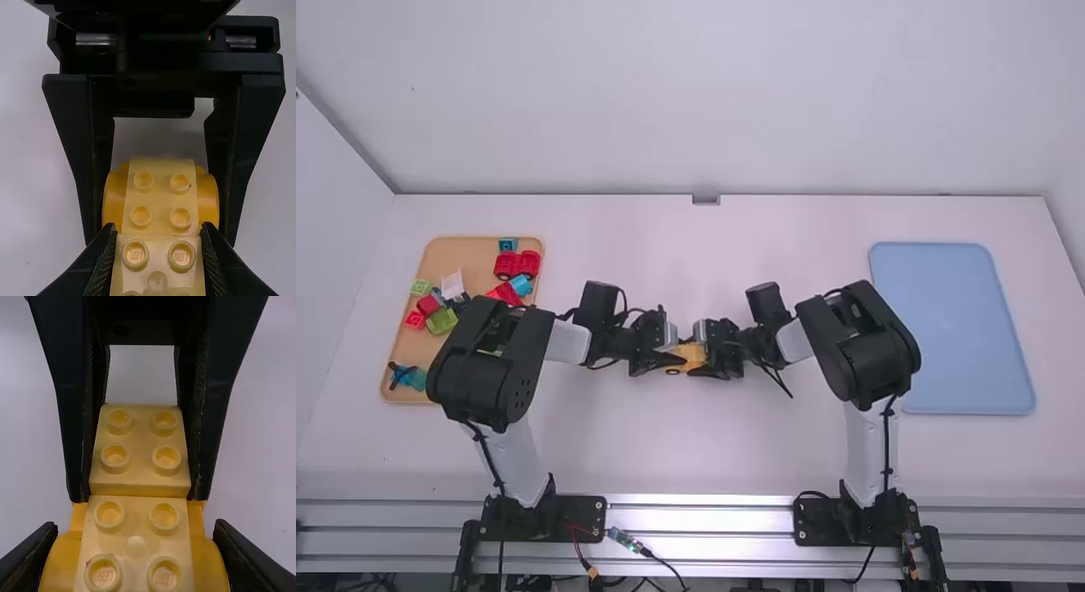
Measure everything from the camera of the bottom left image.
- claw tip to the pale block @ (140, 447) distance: 3.7 centimetres
